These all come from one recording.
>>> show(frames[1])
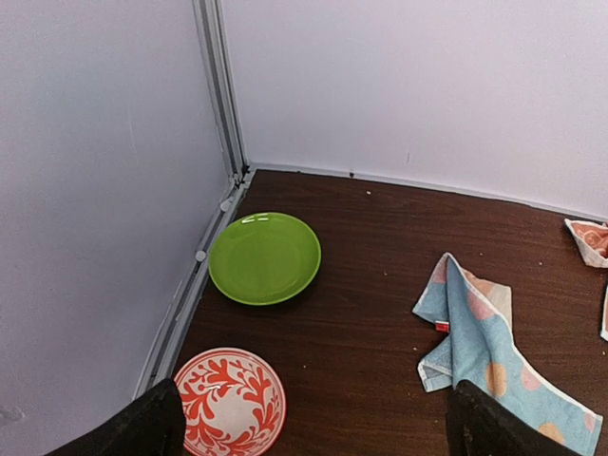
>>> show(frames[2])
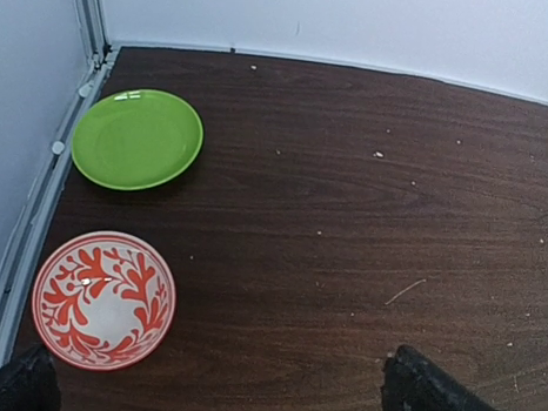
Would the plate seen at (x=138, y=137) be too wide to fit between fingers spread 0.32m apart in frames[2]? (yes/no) no
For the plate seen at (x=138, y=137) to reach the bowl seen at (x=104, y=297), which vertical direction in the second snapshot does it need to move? down
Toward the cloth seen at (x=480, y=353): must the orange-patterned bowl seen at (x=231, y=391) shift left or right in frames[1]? right
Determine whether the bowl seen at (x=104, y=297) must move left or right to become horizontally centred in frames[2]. right
